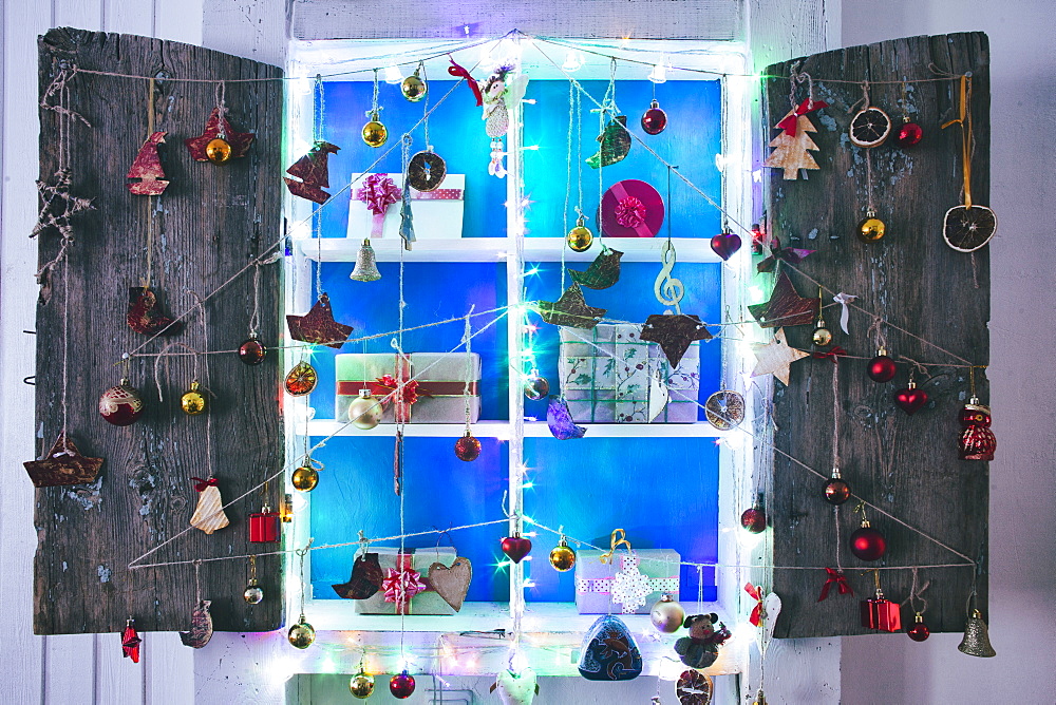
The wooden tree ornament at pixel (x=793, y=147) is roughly 65 mm across.
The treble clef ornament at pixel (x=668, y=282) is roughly 44 mm across.
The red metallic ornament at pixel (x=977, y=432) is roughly 43 mm across.
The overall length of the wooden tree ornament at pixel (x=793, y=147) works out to 93 mm.
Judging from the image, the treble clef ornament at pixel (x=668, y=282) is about 109 mm long.
